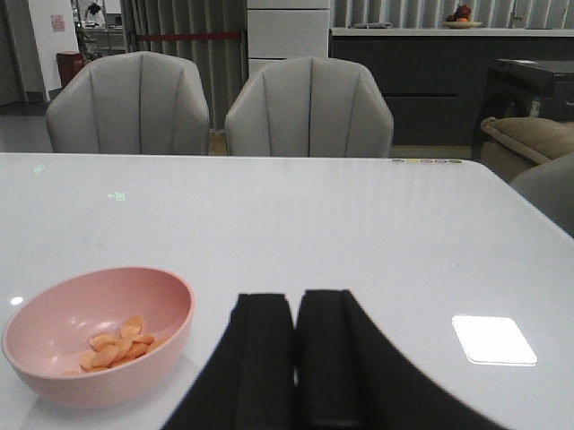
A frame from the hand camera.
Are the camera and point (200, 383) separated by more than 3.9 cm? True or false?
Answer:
true
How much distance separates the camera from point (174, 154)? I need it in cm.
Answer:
137.0
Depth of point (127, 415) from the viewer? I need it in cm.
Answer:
32.4
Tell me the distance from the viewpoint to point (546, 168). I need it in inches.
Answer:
28.5
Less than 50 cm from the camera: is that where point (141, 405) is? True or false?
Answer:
true
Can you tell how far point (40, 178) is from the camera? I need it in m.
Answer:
0.798
